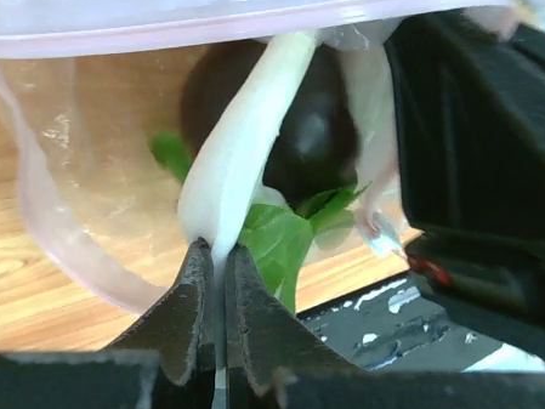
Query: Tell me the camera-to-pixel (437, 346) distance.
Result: 40.3 centimeters.
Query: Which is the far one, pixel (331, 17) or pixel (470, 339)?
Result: Pixel (470, 339).
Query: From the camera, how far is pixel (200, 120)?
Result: 18.1 centimeters.
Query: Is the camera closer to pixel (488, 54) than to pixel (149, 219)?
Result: Yes.
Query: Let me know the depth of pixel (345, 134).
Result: 18.1 centimeters.
